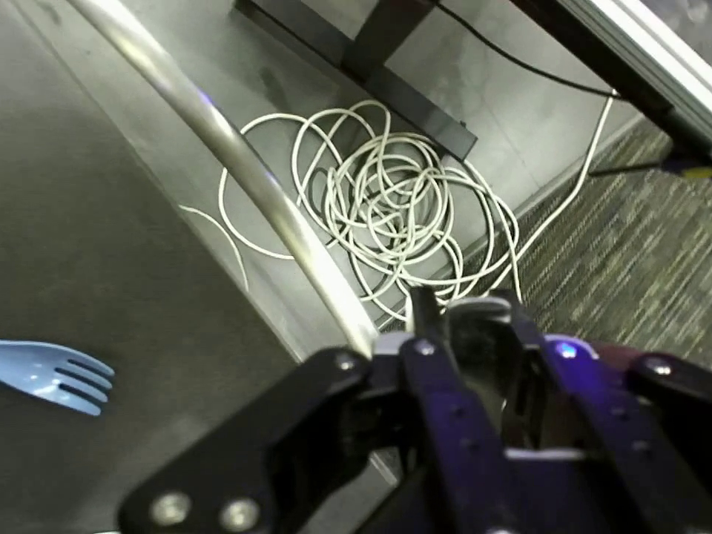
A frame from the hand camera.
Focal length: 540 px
Depth to the black knife at (481, 330), please. No need to be exact. Reply in plain English.
6 in, roughly.
What depth does the camera see pixel (107, 511) at? No need to be exact. Reply in plain English.
Estimated at 11 in.
Q: distance between pixel (162, 391) and pixel (498, 376)? No need to be exact. Reply in plain English.
Close to 8 in.
Estimate the camera's range to pixel (438, 27). No need to be exact. Reply in plain English.
Its depth is about 49 in.
